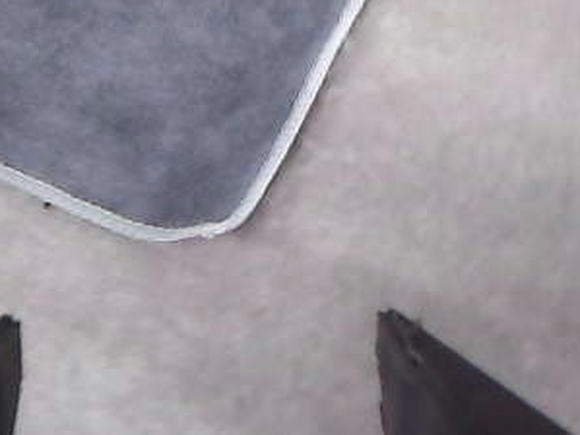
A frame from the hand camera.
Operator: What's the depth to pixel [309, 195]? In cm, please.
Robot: 29.8 centimetres.
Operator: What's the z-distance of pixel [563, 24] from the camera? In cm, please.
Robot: 31.0 centimetres.
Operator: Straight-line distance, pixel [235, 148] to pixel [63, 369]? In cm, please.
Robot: 9.4 centimetres.
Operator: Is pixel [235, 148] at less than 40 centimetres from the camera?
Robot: Yep.
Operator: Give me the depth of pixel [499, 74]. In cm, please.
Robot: 30.6 centimetres.
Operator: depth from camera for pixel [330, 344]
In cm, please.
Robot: 27.8 centimetres.
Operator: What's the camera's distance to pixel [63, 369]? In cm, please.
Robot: 28.6 centimetres.
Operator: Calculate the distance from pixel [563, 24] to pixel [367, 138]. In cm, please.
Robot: 7.8 centimetres.
